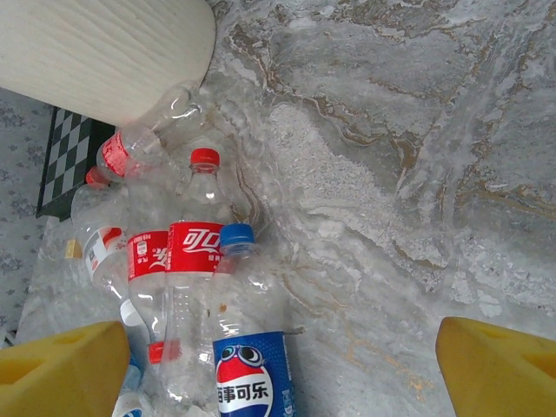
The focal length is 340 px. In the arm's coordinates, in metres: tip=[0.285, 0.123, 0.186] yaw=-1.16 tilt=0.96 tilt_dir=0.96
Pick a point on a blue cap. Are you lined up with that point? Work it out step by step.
Blue cap: pixel (234, 234)
Going straight down, the gripper lands at: (436, 328)
Gap right in the image ≈ -0.143 m
Gap up in the image ≈ 0.080 m
Image right, in the arm's axes = (cos(yaw), sin(yaw)) = (cos(-1.16), sin(-1.16)) = (0.399, -0.917)
Image up, in the arm's axes = (-sin(yaw), cos(yaw)) = (0.917, 0.399)
Move = gap right × image right + gap up × image up = -0.143 × (0.399, -0.917) + 0.080 × (0.917, 0.399) = (0.016, 0.163) m
New position = tip + move = (0.285, 0.123) + (0.016, 0.163) = (0.301, 0.286) m
Distance to move = √(0.016² + 0.163²) = 0.164 m
Lined up (within 0.02 m)? 0.164 ≥ 0.02, so no
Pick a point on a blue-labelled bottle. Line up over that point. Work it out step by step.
Blue-labelled bottle: pixel (248, 299)
Going straight down, the gripper lands at: (436, 328)
Gap right in the image ≈ -0.131 m
Gap up in the image ≈ 0.024 m
Image right, in the arm's axes = (cos(yaw), sin(yaw)) = (cos(-1.16), sin(-1.16)) = (0.399, -0.917)
Image up, in the arm's axes = (-sin(yaw), cos(yaw)) = (0.917, 0.399)
Move = gap right × image right + gap up × image up = -0.131 × (0.399, -0.917) + 0.024 × (0.917, 0.399) = (-0.030, 0.130) m
New position = tip + move = (0.285, 0.123) + (-0.030, 0.130) = (0.255, 0.253) m
Distance to move = √((-0.030)² + 0.130²) = 0.133 m
Lined up already (within 0.02 m)? 0.133 ≥ 0.02, so no
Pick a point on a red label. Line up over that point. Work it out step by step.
Red label: pixel (148, 251)
Going straight down, the gripper lands at: (436, 328)
Gap right in the image ≈ -0.252 m
Gap up in the image ≈ 0.077 m
Image right, in the arm's axes = (cos(yaw), sin(yaw)) = (cos(-1.16), sin(-1.16)) = (0.399, -0.917)
Image up, in the arm's axes = (-sin(yaw), cos(yaw)) = (0.917, 0.399)
Move = gap right × image right + gap up × image up = -0.252 × (0.399, -0.917) + 0.077 × (0.917, 0.399) = (-0.030, 0.262) m
New position = tip + move = (0.285, 0.123) + (-0.030, 0.262) = (0.255, 0.385) m
Distance to move = √((-0.030)² + 0.262²) = 0.264 m
Lined up already (within 0.02 m)? 0.264 ≥ 0.02, so no
